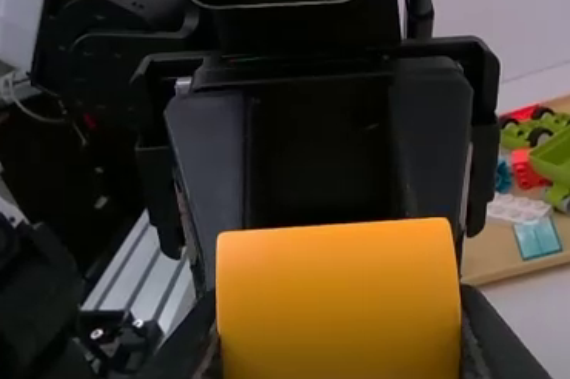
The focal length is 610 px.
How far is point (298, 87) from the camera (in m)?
0.15
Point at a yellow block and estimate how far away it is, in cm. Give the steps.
Position in the image: (336, 316)
Endpoints: (218, 326), (459, 310)
Size in pixels = √((459 - 218)² + (326 - 310)²) = 242 px
Physical size ≈ 3.1 cm
Depth = focal length · physical size / size in pixels = 610 · 3.1 / 242 = 7.8 cm
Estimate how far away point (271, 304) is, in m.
0.08
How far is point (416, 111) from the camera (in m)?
0.14
